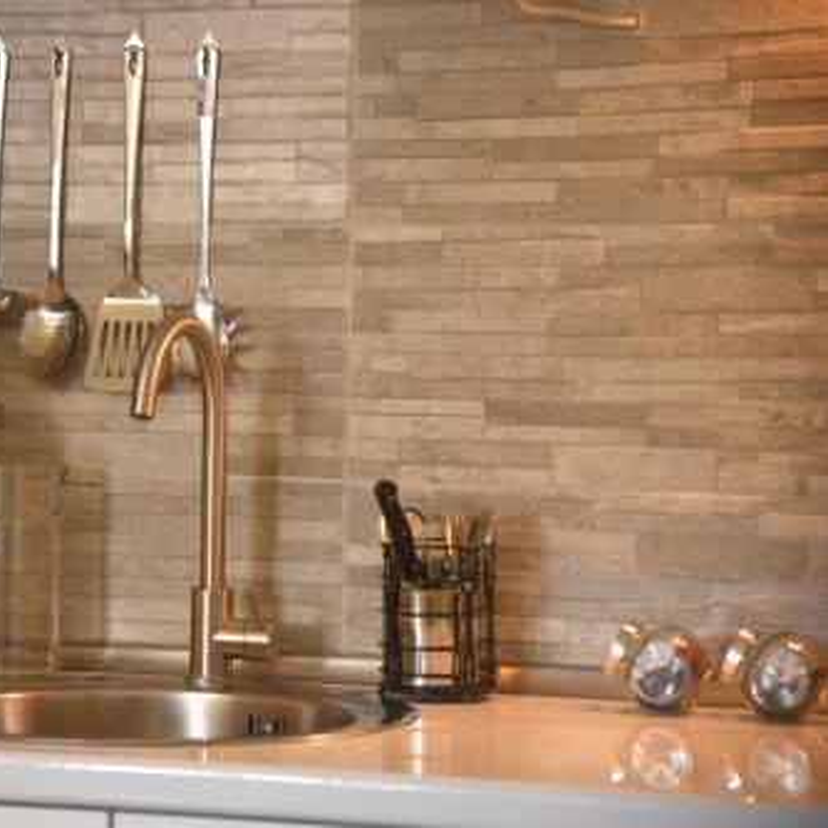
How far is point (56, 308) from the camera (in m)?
2.37
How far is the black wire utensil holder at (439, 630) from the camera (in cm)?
214.5
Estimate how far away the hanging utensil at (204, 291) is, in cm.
232.4
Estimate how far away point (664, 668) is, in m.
2.08
